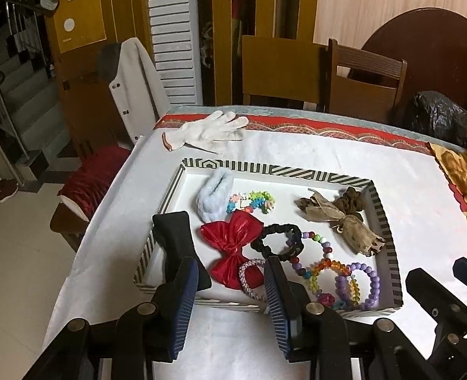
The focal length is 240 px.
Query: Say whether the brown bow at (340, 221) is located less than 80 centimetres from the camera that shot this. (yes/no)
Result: Yes.
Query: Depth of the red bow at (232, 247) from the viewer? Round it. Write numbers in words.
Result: Twenty-nine centimetres.
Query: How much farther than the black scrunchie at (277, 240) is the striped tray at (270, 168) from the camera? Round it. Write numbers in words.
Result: Six centimetres.
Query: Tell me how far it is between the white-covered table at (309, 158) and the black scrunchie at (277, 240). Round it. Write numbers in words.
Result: Twenty-one centimetres.
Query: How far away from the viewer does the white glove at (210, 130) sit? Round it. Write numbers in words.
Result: Fifty centimetres.
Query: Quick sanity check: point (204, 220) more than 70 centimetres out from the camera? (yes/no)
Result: No.
